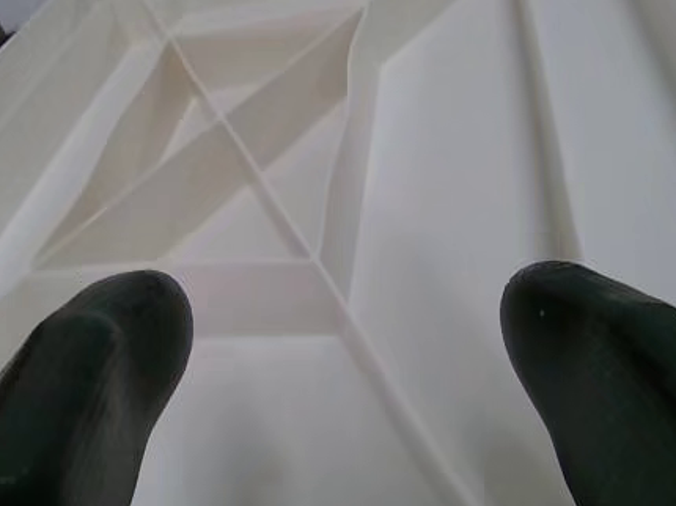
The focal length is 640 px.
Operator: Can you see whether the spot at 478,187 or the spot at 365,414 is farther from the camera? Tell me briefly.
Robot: The spot at 478,187, by depth.
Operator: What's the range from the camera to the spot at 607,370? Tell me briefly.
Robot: Approximately 3.0 inches.
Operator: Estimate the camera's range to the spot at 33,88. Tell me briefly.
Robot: Around 10.4 inches.
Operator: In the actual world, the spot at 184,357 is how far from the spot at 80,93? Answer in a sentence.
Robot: That's roughly 8.6 inches.
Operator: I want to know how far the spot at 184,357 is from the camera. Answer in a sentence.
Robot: I'd estimate 3.9 inches.
